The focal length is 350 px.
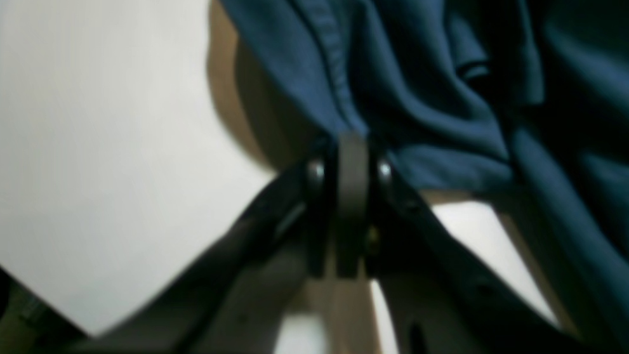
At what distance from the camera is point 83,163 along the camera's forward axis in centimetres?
12.4

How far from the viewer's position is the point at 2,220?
0.394 ft

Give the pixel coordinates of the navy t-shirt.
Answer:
(562, 103)

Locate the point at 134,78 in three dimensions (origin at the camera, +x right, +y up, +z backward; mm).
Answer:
(-66, 37, -133)

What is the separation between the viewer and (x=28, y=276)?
11.4 centimetres

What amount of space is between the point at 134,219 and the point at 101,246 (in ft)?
0.042

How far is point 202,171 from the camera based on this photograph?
12.2 cm

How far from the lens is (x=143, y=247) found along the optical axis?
0.114 metres

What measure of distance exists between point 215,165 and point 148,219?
27 millimetres

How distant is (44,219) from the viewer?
11.9 centimetres

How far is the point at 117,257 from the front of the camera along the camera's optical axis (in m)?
0.114

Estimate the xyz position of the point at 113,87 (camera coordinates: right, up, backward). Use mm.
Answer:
(-74, 33, -132)

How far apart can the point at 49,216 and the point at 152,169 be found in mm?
35

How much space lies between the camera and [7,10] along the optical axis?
14.6 cm

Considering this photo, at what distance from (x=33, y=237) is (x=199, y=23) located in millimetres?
95
